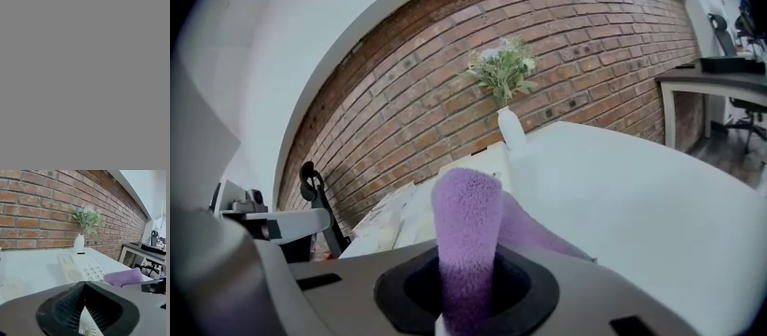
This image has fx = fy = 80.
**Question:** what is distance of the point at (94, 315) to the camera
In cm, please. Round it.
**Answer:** I'd say 9 cm.

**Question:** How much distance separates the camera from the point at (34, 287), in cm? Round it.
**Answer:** 23 cm from the camera.

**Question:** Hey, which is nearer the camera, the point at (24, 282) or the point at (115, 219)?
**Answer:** It looks like the point at (24, 282) is nearer.

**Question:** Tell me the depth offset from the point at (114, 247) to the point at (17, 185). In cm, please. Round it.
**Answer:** Depth difference is -82 cm.

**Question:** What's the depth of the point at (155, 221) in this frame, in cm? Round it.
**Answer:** About 190 cm.

